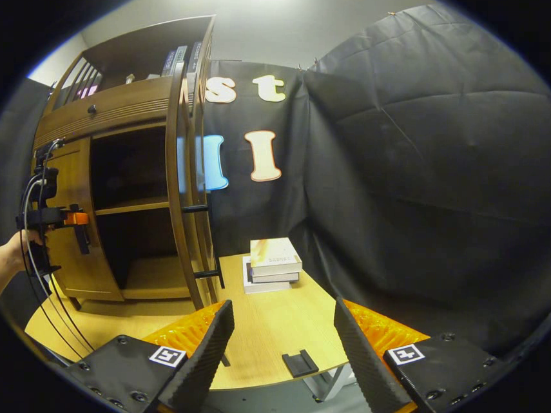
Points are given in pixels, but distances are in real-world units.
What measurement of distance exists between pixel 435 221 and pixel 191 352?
24.54 inches

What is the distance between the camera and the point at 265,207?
112.4 cm

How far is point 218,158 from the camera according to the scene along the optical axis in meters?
0.976

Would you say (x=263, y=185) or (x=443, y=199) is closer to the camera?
(x=443, y=199)

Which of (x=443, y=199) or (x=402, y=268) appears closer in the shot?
(x=443, y=199)

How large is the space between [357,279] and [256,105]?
1182 millimetres

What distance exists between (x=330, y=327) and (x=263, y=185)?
2.797ft

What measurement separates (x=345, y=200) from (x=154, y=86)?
0.848m

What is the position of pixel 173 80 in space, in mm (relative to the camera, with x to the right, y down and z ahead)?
(-111, -156, 163)

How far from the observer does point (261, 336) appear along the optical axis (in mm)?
437

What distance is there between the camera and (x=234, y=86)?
41.35 inches

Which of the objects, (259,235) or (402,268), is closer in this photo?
(402,268)

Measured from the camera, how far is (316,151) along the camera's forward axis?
1.053m

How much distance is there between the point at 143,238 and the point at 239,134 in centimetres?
75.5

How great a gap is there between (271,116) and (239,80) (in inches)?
14.62

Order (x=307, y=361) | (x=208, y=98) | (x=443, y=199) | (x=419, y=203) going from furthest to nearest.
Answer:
(x=208, y=98), (x=419, y=203), (x=443, y=199), (x=307, y=361)

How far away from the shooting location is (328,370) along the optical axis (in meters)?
0.304

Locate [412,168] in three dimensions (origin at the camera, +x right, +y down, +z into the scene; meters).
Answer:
(0.402, -0.134, 0.506)

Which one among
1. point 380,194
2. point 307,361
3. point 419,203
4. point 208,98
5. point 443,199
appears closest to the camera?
point 307,361

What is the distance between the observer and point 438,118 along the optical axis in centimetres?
37.6

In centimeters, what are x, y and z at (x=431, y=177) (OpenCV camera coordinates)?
(42.5, -9.8, 44.7)

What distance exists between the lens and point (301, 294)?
24.44 inches

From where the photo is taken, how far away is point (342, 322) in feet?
0.367
